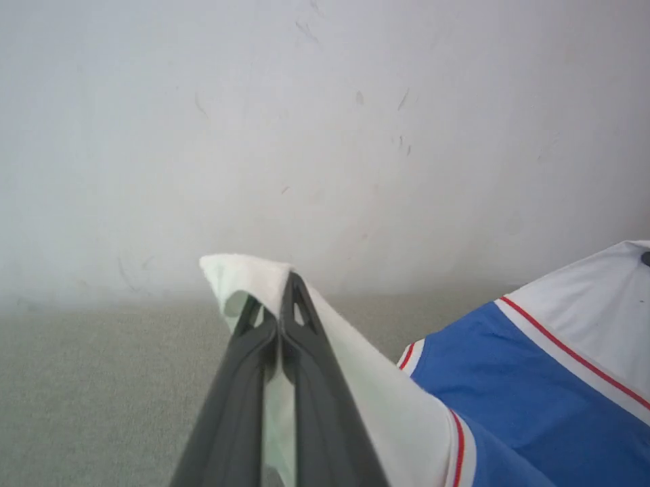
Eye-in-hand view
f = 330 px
From where the picture was taken, the scuffed white wall at (198, 122) is about 401 millimeters away.
From where the picture was taken, the point at (288, 159) is about 465 millimeters away.
From where the picture was taken, the point at (227, 52) is about 371 millimeters away.
From where the picture was taken, the point at (206, 316) is about 398 millimeters away.
From where the picture was taken, the point at (97, 362) is about 309 millimeters away.
From where the picture was taken, the point at (80, 230) is about 427 millimeters away.
From the viewpoint of this photo, the point at (590, 236) is 778 millimeters away.
The segment joining the scuffed white wall at (198, 122) and the point at (80, 230) has a length of 226 millimeters.
